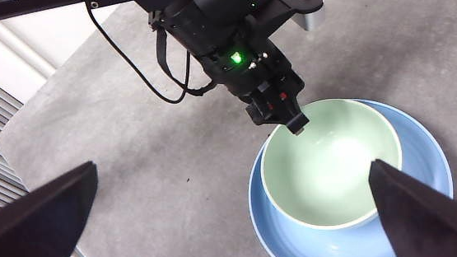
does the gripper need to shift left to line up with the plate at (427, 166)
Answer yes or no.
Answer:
no
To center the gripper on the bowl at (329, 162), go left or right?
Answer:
Right, no doubt.
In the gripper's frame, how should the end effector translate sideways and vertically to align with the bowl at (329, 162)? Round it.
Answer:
In the gripper's frame, pointing the fingers straight at the bowl at (329, 162) calls for a shift of 0.11 m to the right and 0.16 m down.
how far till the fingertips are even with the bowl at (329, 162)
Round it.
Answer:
That'd be 0.24 m.
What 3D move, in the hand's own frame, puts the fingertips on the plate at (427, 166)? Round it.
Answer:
It's 0.19 m to the right, 0.13 m down and 0.20 m forward in the gripper's frame.
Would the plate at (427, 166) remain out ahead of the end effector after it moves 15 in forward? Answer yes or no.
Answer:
no
